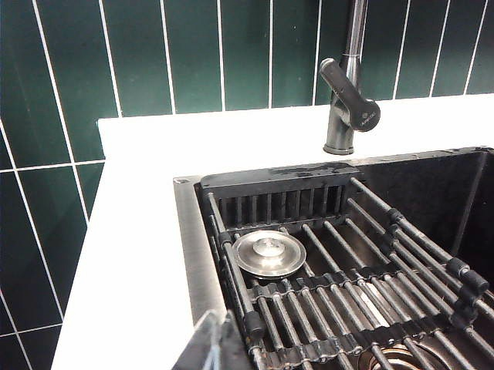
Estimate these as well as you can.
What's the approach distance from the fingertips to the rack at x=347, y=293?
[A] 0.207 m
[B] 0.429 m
A
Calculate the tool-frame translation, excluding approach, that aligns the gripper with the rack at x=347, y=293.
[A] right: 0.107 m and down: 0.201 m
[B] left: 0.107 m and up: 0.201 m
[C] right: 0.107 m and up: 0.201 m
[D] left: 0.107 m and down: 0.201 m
A
